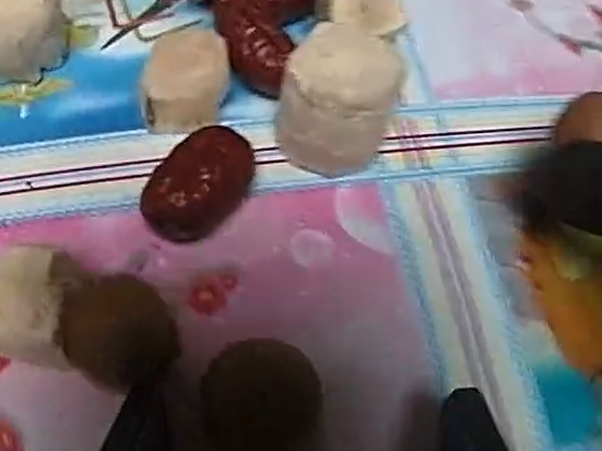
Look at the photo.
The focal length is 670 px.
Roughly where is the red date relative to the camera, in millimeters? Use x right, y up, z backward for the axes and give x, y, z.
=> (-21, 12, -137)
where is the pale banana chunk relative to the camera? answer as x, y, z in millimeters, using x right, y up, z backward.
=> (-51, -12, -114)
